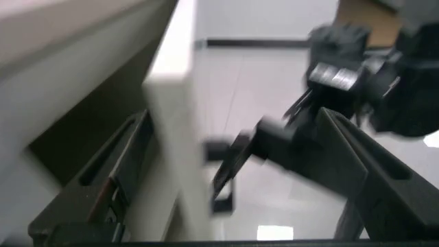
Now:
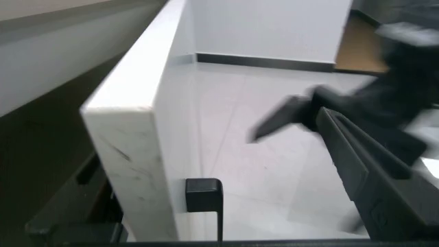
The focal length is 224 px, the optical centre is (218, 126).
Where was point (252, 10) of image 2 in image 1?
out of view
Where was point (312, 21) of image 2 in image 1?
out of view
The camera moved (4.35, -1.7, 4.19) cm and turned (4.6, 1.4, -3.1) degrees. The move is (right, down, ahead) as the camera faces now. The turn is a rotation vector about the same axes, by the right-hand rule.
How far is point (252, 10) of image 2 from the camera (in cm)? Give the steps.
Same point in image 1: out of view, so can't triangulate
Estimated depth ≈ 129.1 cm
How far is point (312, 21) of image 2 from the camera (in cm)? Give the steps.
Same point in image 1: out of view, so can't triangulate
Estimated depth ≈ 131.1 cm
